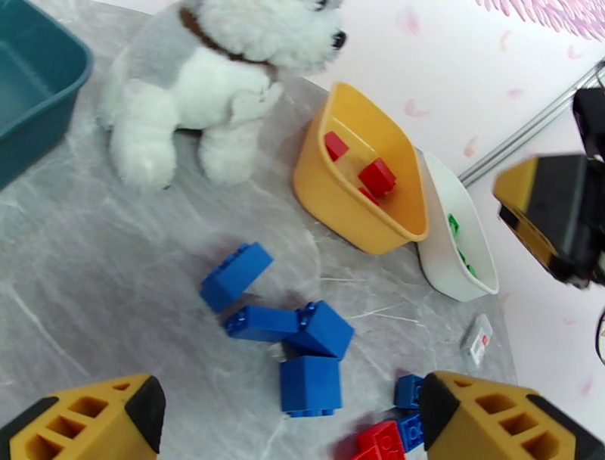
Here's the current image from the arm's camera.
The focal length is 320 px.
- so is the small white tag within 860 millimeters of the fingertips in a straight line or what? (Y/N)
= Y
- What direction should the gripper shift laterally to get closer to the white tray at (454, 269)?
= right
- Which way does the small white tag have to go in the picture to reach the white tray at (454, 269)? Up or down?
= up
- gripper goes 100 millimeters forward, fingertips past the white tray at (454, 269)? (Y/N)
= N
